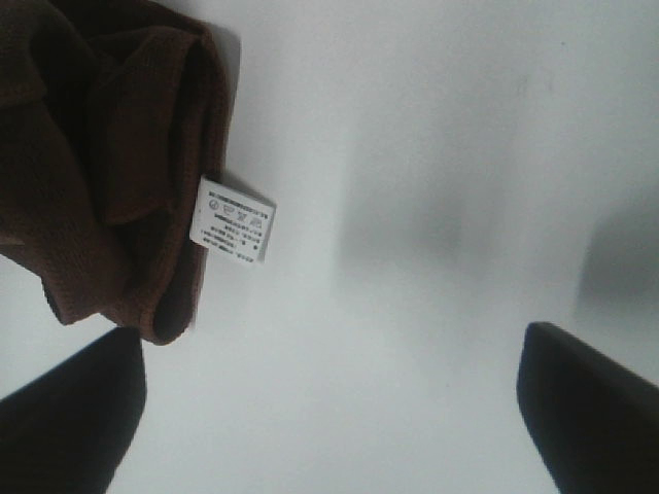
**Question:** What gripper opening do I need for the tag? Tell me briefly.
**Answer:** Somewhere near 30 millimeters.

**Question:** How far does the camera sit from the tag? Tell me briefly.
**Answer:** Close to 188 millimeters.

